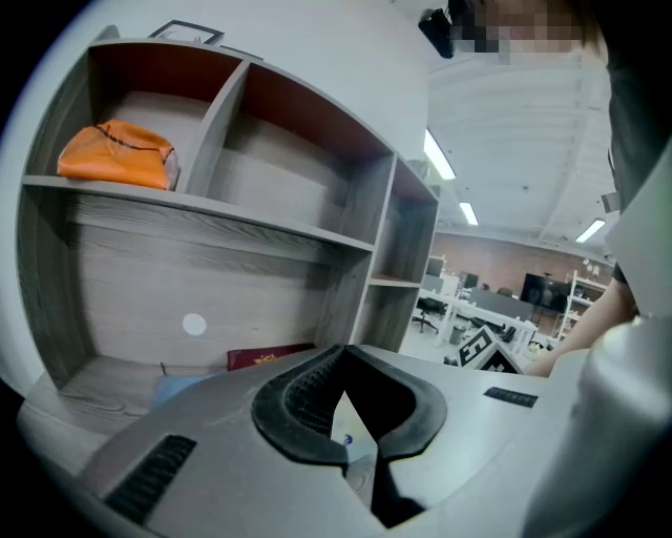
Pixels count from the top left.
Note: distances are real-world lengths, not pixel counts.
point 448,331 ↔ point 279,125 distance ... 3.270 metres.
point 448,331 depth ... 2.374 metres.
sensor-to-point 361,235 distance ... 0.331 metres.
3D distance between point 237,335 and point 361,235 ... 0.352 metres.
